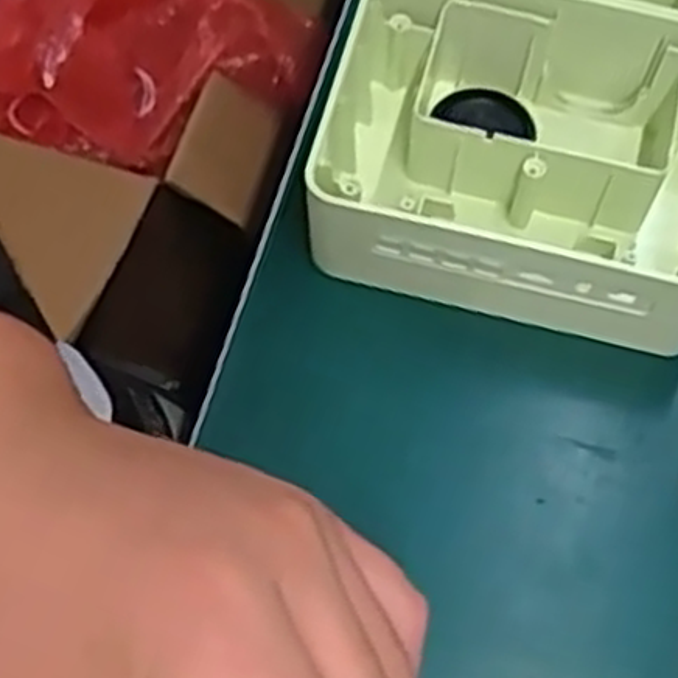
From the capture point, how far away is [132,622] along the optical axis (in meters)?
0.212

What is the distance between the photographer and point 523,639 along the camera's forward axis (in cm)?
33.5

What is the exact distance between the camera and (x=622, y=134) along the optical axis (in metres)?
0.423

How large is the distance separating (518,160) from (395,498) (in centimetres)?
12.1

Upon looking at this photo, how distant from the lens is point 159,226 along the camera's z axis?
83.8cm

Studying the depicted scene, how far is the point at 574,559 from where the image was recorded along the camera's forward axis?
0.348 metres

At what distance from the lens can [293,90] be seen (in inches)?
37.23

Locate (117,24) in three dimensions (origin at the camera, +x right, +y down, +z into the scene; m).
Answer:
(-0.178, -0.251, 0.923)

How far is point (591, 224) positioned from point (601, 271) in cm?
5.7

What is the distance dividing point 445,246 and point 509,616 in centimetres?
11.8

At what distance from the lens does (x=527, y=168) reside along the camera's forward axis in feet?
1.226

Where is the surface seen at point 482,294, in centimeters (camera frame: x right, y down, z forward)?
(4.9, -1.4, 37.6)

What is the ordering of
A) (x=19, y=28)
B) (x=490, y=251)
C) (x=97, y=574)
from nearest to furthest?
(x=97, y=574) < (x=490, y=251) < (x=19, y=28)

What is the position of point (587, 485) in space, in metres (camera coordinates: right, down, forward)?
(0.081, 0.048, 0.359)

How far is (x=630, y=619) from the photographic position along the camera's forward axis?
13.35 inches

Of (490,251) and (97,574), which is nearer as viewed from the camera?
(97,574)

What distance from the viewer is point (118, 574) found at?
0.707 ft

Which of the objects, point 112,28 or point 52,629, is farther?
point 112,28

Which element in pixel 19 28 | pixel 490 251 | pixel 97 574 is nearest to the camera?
pixel 97 574

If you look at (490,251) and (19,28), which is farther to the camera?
(19,28)

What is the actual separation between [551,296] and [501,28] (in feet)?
0.330

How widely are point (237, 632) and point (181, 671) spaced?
0.013 meters

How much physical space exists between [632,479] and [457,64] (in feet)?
0.539
